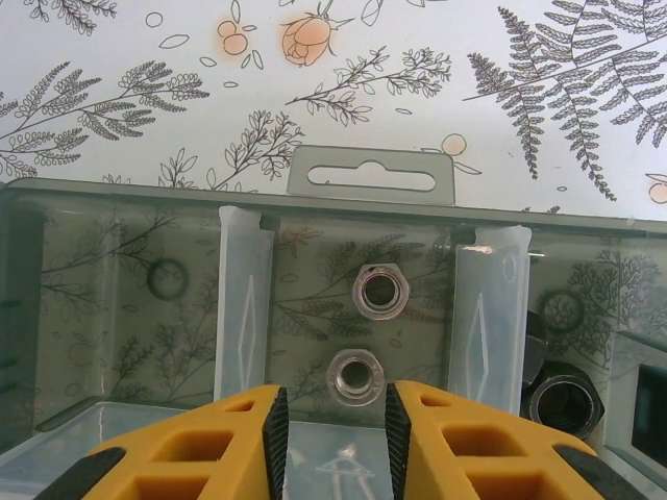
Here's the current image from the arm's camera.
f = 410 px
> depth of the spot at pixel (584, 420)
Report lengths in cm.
13.0
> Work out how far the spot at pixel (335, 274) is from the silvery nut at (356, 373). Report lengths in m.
0.037
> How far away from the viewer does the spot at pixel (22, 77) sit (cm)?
15.5
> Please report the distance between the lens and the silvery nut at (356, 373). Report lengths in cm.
14.9
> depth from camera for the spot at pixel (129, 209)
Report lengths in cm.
15.2
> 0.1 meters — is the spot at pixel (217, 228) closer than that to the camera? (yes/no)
no
